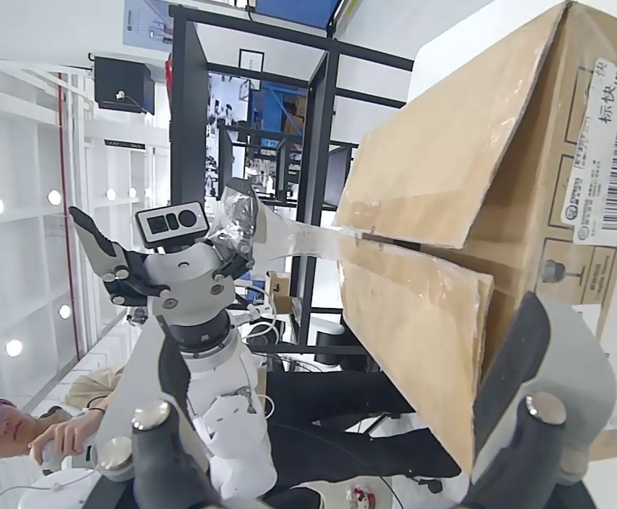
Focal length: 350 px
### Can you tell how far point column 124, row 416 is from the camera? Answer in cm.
about 8.3cm

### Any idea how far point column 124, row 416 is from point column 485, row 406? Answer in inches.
about 3.3in

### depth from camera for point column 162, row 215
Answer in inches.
about 14.5in

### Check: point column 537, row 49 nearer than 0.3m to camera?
yes

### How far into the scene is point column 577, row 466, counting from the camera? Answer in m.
about 0.063m

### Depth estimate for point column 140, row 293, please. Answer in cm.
about 28.7cm

